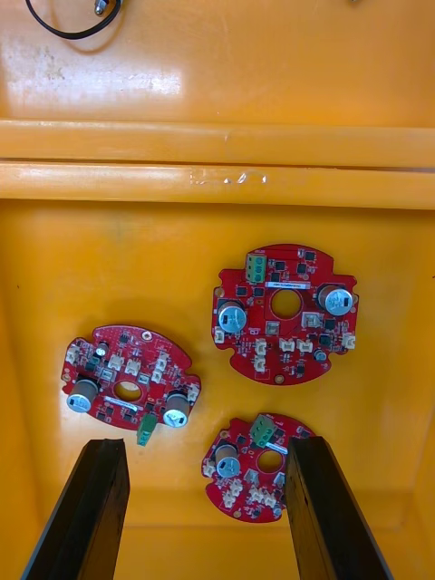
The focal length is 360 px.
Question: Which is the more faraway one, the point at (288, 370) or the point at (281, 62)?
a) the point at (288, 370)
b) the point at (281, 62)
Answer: a)

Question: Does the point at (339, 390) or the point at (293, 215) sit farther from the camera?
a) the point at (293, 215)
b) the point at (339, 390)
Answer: b)

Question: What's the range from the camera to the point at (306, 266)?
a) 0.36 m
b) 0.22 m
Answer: b)

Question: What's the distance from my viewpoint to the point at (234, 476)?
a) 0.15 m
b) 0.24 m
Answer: b)

